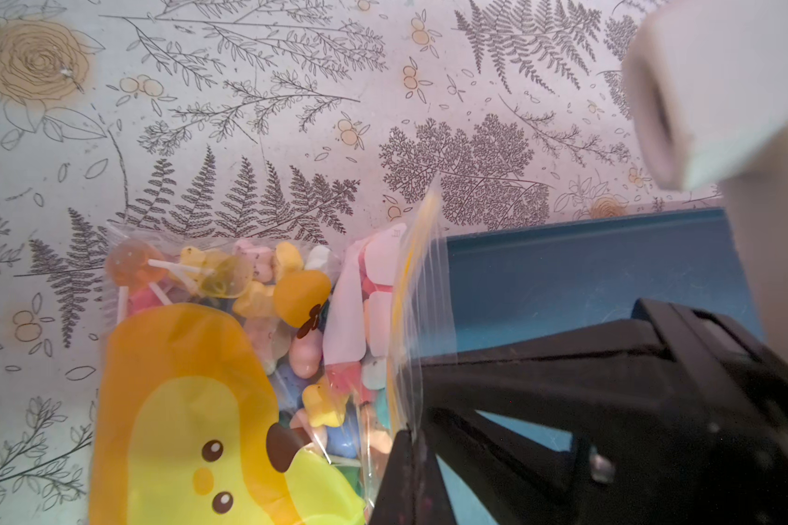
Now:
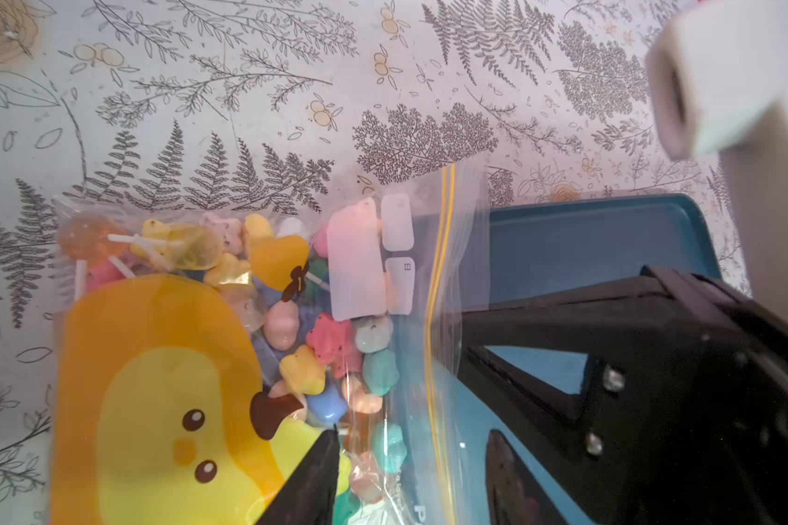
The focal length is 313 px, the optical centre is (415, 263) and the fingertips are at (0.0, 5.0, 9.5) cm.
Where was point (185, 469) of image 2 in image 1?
[203, 499]
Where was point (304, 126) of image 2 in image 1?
[331, 146]
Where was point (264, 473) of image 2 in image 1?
[278, 507]
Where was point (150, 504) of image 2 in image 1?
out of view
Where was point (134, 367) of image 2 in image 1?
[162, 393]
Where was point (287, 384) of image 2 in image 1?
[307, 414]
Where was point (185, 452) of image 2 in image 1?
[204, 481]
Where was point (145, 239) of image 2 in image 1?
[181, 266]
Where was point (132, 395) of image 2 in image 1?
[160, 422]
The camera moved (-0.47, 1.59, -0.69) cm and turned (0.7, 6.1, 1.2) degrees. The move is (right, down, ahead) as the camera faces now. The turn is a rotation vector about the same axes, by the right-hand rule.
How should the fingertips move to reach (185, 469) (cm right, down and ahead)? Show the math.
Same point in image 1: (203, 499)
Lens distortion: small
With the camera's turn undone = (203, 499) rotated by (-0.7, -6.1, -1.2) degrees = (154, 530)
Shift in y = 530 − 469 = 61 px
Pixels from centre = 530 − 263 = 267 px
Depth = (focal length × move down − pixels from centre × move ahead) / shift = (313 × 1.59 − 267 × (-0.69)) / 61 = (497.67 − (-184.23)) / 61 = 681.9 / 61 = 11.2 cm
Right of the camera ≈ -8.2 cm
Down from the camera ≈ 6.9 cm
Offset = (right, down, depth) − fingertips = (-8.2, 6.9, 11.2) − (0.0, 5.0, 9.5) = (-8.2, 1.9, 1.7) cm
If I closed now, would that point be between the fingertips? no
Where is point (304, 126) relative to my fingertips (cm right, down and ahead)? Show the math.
Same point in image 1: (331, 146)
Lens distortion: small
With the camera's turn undone = (331, 146) rotated by (-0.7, -6.1, -1.2) degrees = (292, 148)
Shift in y = 148 − 126 = 22 px
Pixels from centre = 148 − 263 = -115 px
Depth = (focal length × move down − pixels from centre × move ahead) / shift = (313 × 1.59 − (-115) × (-0.69)) / 22 = (497.67 − 79.35) / 22 = 418.32 / 22 = 19.0 cm
Right of the camera ≈ -6.7 cm
Down from the camera ≈ -7.8 cm
Offset = (right, down, depth) − fingertips = (-6.7, -7.8, 19.0) − (0.0, 5.0, 9.5) = (-6.7, -12.8, 9.5) cm
If I closed now, would that point be between the fingertips? no
